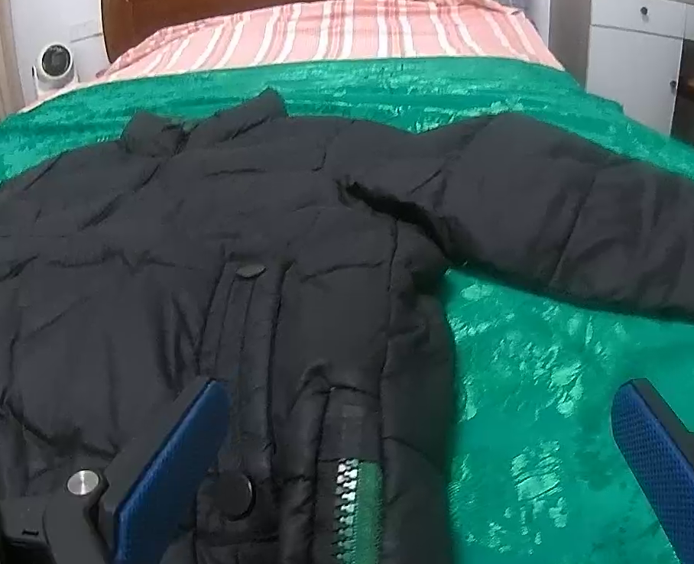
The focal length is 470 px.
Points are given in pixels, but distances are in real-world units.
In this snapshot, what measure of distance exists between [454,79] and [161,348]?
2.358 feet

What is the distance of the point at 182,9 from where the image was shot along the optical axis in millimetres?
1688

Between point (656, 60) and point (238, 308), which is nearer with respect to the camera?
point (238, 308)

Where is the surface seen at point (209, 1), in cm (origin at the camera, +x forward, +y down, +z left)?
(166.0, -113.7, 62.1)

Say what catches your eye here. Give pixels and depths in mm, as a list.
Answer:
- zipper (348,533): 110 mm
- green blanket (552,448): 168 mm
- pink striped sheet (351,35): 1343 mm
- large black puffer jacket (107,272): 220 mm
- white nightstand (634,43): 1250 mm

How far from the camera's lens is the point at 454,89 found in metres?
0.655

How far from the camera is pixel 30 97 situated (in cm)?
200.0

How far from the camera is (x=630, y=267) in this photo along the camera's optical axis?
222mm

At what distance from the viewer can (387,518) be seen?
0.117 meters

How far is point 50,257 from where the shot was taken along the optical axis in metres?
0.242

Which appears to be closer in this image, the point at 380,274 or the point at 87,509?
the point at 87,509

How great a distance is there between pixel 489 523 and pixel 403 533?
52 millimetres

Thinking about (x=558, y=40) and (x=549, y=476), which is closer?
(x=549, y=476)

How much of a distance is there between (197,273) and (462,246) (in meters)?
0.142

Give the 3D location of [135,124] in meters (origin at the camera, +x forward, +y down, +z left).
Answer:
(0.496, -0.176, 0.255)

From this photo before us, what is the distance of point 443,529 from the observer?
0.418 feet

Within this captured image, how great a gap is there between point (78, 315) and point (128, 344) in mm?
39

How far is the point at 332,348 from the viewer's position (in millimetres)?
162
